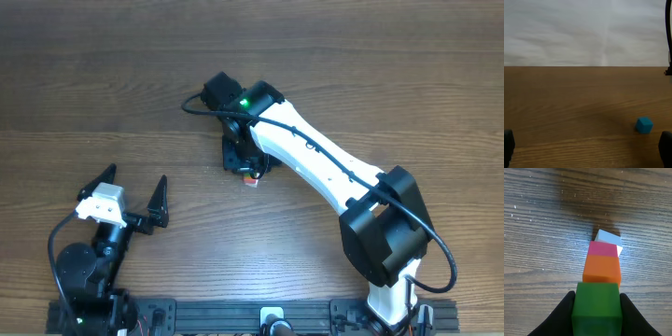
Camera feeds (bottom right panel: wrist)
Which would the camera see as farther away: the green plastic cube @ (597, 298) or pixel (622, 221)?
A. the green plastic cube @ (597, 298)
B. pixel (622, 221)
B
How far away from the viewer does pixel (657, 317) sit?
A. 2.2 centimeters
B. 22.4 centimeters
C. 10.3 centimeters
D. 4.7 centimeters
B
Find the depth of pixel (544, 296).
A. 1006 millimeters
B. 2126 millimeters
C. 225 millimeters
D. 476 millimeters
C
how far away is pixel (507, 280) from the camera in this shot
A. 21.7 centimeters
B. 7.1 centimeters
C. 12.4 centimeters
A
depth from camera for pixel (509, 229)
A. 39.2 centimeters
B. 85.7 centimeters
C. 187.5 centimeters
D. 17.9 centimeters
D
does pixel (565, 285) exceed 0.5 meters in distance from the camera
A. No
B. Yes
A
